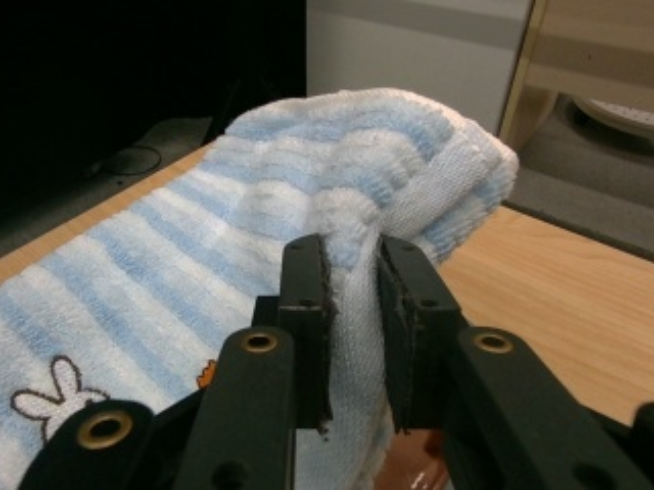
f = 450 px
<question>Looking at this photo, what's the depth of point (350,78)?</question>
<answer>approximately 1.427 metres</answer>
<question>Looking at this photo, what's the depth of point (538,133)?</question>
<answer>approximately 1.609 metres</answer>
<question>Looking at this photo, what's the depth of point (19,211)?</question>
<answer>approximately 1.337 metres</answer>
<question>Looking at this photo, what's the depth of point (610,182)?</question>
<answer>approximately 1.388 metres</answer>
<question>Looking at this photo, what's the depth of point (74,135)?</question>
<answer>approximately 1.232 metres</answer>
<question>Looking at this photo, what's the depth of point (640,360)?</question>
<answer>approximately 0.281 metres</answer>
